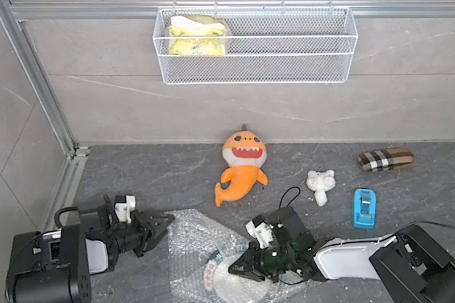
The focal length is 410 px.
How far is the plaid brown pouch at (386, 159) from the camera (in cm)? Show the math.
True size ≈ 17.0 cm
Endpoints: (356, 159), (416, 159)
Size in the image = 416 − 356 = 60 px
Depth = focal length × true size / size in the image = 410 × 17.0 / 60 = 116.2 cm
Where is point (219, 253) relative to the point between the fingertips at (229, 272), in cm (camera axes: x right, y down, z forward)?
-2.3, -4.3, 0.8
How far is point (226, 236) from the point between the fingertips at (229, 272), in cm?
8.2
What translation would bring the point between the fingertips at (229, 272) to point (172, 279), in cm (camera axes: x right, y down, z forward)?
-13.0, 1.4, -0.5
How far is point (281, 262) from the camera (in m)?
0.855
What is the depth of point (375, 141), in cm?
124.6
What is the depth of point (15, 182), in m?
0.983
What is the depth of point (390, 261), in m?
0.566
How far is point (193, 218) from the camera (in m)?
0.985
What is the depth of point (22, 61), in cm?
101.0
